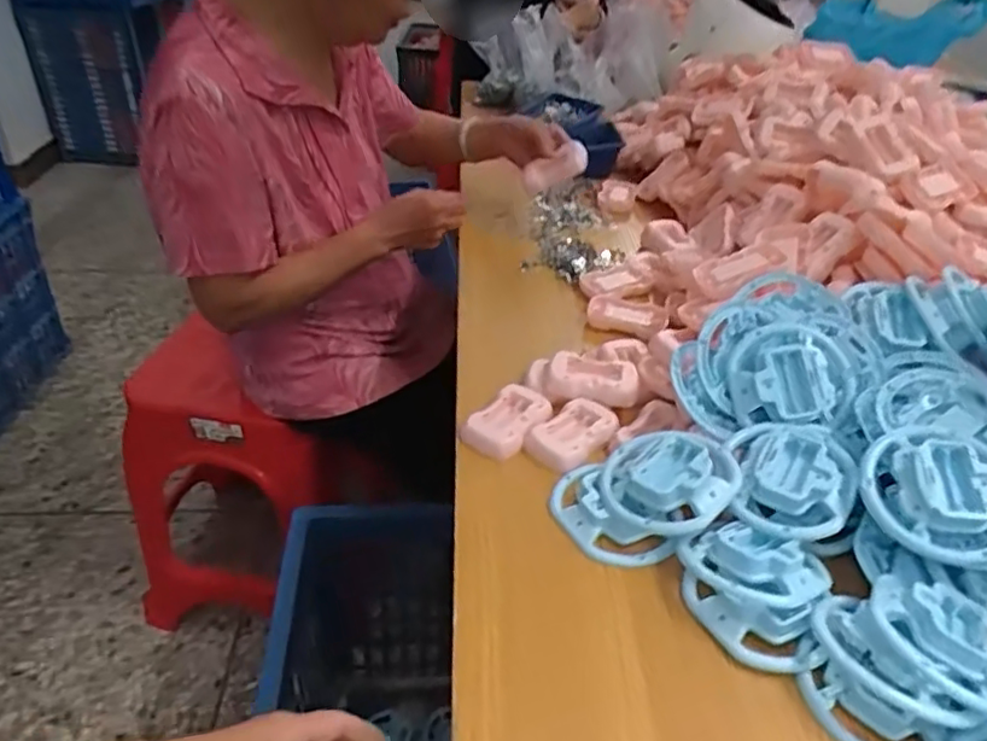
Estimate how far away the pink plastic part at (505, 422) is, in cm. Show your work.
Endpoints: (534, 391), (477, 452)
Physical size ≈ 7.4 cm
Size in the image = √((534 - 477)² + (452 - 391)²) = 83 px
Focal length ≈ 700 px
Depth = focal length × physical size / size in the image = 700 × 7.4 / 83 = 62.4 cm
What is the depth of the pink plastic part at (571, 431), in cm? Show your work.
Endpoints: (539, 462), (603, 405)
Physical size ≈ 7.6 cm
Size in the image = √((603 - 539)² + (462 - 405)²) = 86 px
Depth = focal length × physical size / size in the image = 700 × 7.6 / 86 = 61.9 cm
